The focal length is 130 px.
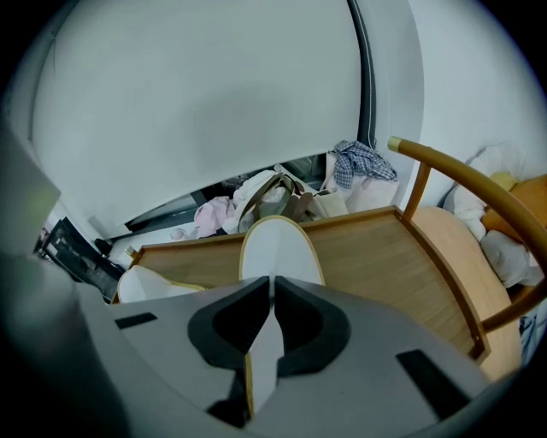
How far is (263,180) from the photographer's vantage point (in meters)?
0.514

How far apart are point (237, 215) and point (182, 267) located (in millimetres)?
318

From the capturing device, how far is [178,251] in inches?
9.68

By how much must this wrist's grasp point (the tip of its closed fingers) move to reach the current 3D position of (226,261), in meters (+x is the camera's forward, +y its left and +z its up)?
(0.104, 0.076, -0.027)

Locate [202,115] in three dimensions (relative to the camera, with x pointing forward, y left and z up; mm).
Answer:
(382, 273, 383)

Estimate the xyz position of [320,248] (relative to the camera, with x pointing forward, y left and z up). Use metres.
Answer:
(0.193, -0.073, -0.052)

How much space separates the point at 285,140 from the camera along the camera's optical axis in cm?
50.7

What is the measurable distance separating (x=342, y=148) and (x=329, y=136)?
0.113 meters

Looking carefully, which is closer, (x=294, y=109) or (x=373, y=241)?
(x=373, y=241)

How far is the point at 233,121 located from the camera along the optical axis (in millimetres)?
421

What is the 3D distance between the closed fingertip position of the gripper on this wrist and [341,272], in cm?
11.6

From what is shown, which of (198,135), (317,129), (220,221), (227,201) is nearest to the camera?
(198,135)

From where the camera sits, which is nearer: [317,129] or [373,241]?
[373,241]

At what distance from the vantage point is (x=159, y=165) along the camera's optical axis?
1.534ft

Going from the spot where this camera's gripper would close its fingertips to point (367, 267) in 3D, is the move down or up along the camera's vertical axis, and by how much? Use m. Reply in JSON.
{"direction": "down", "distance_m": 0.021}

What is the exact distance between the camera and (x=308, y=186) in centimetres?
49.8

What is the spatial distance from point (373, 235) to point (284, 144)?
0.494 m

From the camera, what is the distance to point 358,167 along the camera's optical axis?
0.407 metres

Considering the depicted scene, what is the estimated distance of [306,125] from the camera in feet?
1.536

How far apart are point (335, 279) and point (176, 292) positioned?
250 millimetres

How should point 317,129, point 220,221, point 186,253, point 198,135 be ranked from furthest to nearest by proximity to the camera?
point 220,221 > point 317,129 > point 198,135 > point 186,253

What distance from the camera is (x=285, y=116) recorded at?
0.437 metres

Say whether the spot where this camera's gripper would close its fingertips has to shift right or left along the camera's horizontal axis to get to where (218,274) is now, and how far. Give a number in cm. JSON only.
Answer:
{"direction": "left", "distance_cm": 8.7}

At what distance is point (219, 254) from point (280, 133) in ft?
1.655

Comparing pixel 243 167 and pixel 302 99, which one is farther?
pixel 243 167

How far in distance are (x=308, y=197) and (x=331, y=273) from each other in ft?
0.786

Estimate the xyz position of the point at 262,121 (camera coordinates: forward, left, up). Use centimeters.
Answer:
(44.1, 4.6, 36.7)
